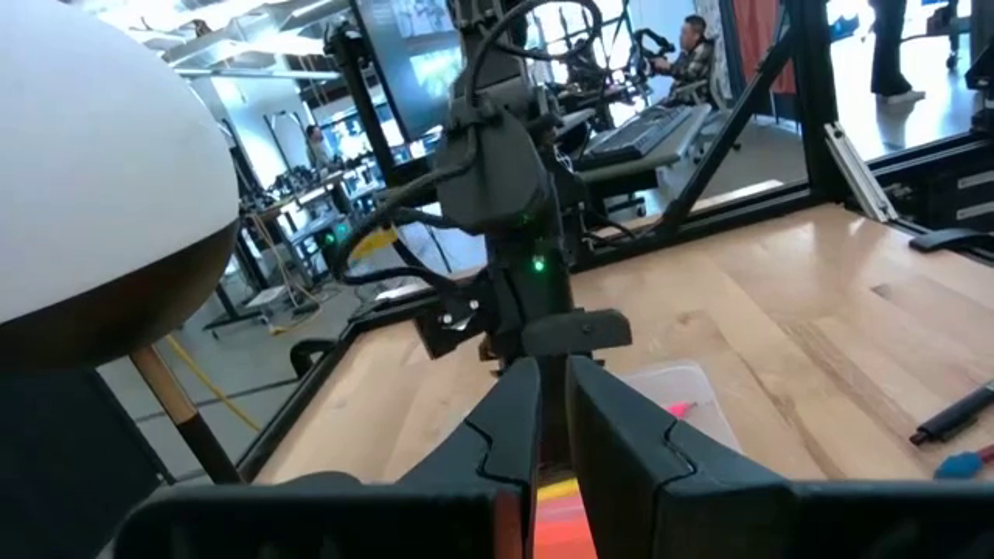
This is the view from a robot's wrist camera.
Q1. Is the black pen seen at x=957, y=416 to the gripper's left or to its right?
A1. right

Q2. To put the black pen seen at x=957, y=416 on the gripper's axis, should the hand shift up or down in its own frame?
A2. down

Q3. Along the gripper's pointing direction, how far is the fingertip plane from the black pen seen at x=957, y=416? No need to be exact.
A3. 7 in

